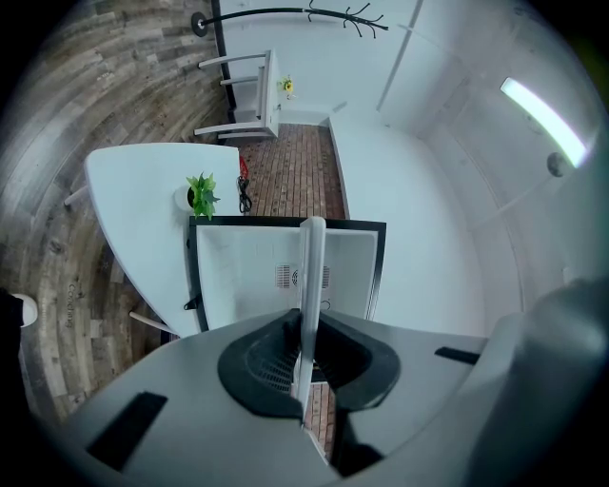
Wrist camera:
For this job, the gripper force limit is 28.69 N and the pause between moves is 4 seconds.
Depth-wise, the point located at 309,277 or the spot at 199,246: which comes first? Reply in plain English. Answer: The point located at 309,277 is closest.
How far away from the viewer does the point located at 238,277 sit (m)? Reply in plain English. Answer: Estimated at 0.484 m.
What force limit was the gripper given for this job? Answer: 28.69 N
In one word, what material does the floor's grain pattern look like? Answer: Wood
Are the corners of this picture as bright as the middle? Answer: No, the corners fade to black around the wide circular view.
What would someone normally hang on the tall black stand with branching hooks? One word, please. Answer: Coats
